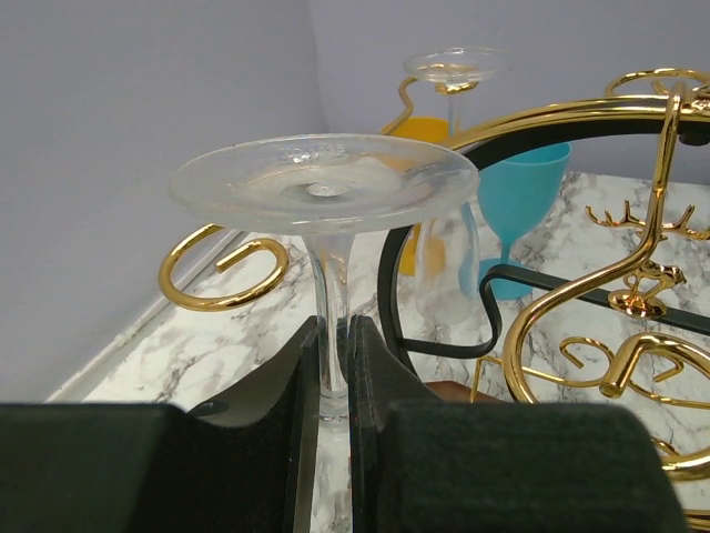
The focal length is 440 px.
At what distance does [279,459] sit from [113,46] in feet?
1.653

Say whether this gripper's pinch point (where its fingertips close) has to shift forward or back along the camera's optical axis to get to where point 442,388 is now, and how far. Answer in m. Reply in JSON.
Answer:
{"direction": "forward", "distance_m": 0.243}

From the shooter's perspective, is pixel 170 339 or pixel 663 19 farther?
pixel 663 19

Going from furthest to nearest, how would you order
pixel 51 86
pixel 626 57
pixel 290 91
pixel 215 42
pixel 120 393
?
pixel 290 91, pixel 626 57, pixel 215 42, pixel 120 393, pixel 51 86

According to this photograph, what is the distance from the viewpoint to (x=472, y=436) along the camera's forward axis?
32 mm

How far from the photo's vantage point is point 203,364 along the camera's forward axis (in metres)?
0.448

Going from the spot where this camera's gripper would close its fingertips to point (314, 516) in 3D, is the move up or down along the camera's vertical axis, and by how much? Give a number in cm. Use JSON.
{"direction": "down", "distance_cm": 16.5}

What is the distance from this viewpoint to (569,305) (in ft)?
1.550

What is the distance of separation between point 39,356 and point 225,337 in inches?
6.95

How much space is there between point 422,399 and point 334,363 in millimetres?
49

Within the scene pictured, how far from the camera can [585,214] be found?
0.604 meters

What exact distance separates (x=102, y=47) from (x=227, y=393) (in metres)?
0.471

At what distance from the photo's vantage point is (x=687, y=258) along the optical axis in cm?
51.8

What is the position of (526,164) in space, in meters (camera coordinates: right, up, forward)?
(0.148, 0.095, 0.383)

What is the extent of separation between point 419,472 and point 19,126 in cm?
46.8

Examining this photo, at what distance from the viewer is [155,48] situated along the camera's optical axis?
47.6 centimetres

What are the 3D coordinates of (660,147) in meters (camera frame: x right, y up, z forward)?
(0.103, 0.043, 0.147)

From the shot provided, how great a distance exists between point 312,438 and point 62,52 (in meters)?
0.449

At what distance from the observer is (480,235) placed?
0.586m

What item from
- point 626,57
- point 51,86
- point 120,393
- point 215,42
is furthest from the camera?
point 626,57

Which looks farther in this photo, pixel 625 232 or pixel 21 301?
pixel 625 232

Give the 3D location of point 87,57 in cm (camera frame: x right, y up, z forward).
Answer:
(-25.8, 20.4, 40.8)

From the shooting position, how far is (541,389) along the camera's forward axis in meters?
0.394

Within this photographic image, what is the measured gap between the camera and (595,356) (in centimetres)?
41.8

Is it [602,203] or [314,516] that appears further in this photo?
[602,203]

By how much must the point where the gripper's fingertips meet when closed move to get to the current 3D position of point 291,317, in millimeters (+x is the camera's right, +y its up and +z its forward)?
(-70, -32, 344)

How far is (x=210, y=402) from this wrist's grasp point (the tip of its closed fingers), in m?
0.073
